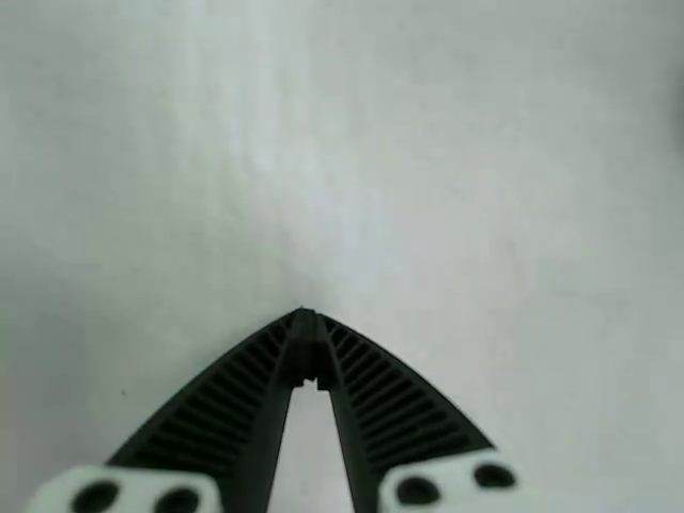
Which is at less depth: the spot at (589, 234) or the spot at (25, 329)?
The spot at (589, 234)
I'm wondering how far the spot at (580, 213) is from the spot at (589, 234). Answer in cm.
0.6 centimetres
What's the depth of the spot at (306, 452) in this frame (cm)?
13.5 centimetres
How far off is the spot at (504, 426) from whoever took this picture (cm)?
12.8 centimetres
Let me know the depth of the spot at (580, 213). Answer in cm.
11.6 centimetres
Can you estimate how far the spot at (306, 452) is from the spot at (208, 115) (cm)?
9.4 centimetres
